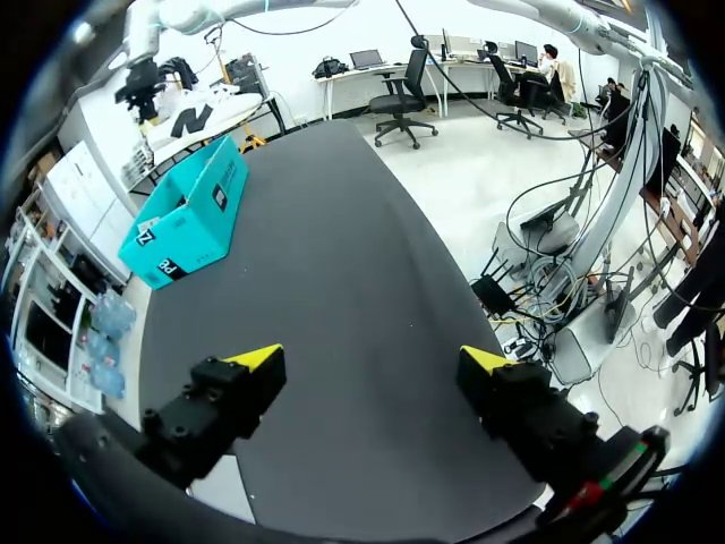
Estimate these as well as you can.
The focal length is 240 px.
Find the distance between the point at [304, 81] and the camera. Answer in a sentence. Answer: The point at [304, 81] sits 2.32 metres from the camera.
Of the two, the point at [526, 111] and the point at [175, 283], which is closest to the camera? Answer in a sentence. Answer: Looking at the point at [526, 111] and the point at [175, 283], the camera sits closer to the point at [175, 283].
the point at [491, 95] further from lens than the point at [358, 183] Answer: Yes.
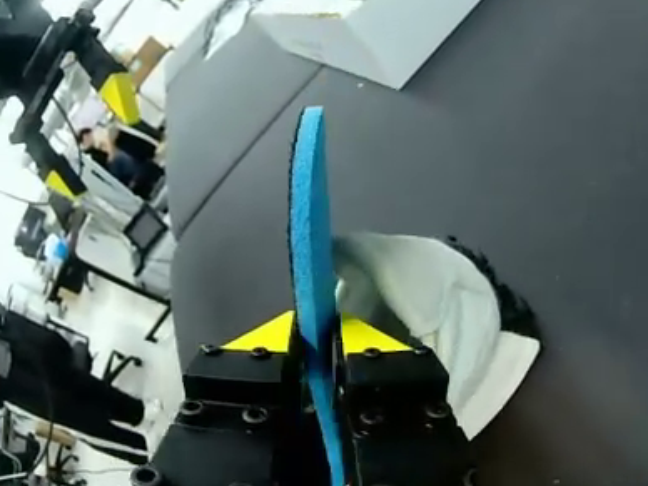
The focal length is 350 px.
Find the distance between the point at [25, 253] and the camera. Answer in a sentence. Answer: The point at [25, 253] sits 3.27 metres from the camera.
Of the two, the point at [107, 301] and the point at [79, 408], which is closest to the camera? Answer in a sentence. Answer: Looking at the point at [107, 301] and the point at [79, 408], the camera sits closer to the point at [79, 408].
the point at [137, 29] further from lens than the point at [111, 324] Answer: Yes.
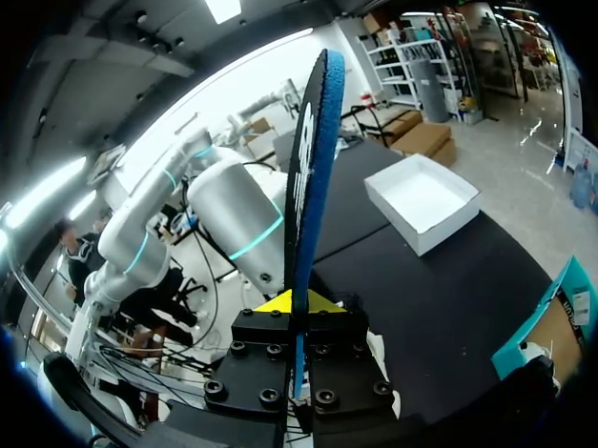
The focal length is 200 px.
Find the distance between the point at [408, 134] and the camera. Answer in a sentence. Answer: The point at [408, 134] sits 1.86 metres from the camera.
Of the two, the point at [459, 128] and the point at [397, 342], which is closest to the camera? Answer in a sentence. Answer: Looking at the point at [459, 128] and the point at [397, 342], the camera sits closer to the point at [397, 342].
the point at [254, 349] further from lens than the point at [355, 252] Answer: No.
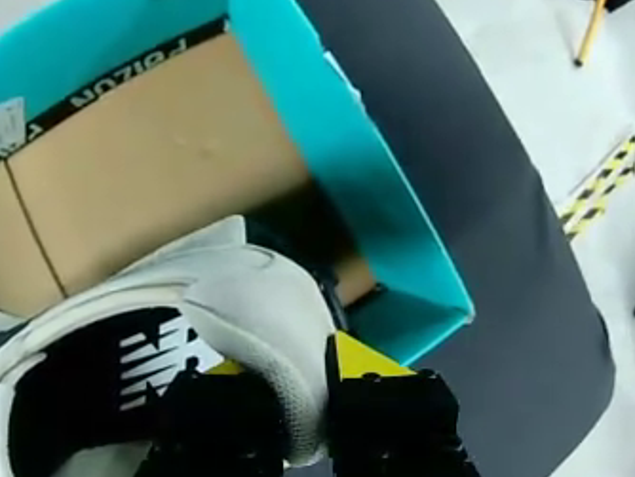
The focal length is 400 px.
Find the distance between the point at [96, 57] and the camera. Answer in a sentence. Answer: The point at [96, 57] sits 0.25 metres from the camera.
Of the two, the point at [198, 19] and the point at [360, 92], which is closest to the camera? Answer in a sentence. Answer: Looking at the point at [198, 19] and the point at [360, 92], the camera sits closer to the point at [198, 19].
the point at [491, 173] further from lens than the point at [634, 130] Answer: No.
